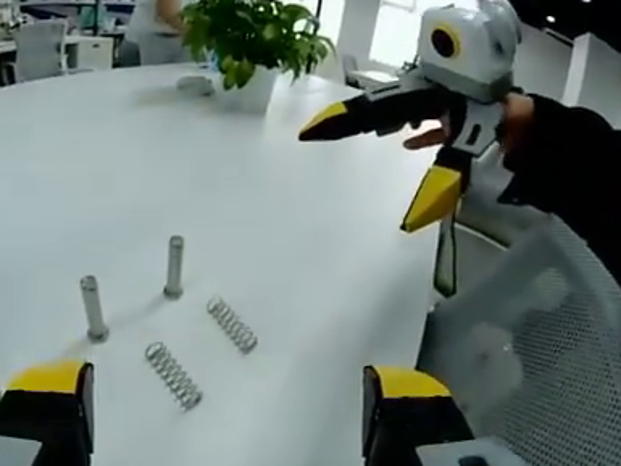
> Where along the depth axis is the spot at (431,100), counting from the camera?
25.4 cm, roughly.
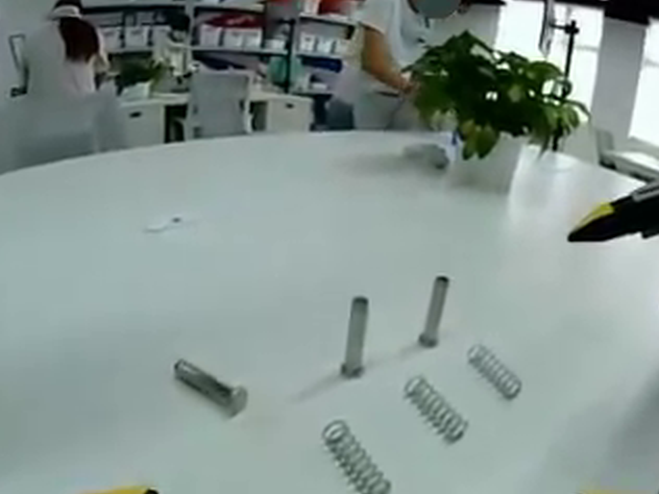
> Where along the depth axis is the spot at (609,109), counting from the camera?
446.6 cm, roughly.
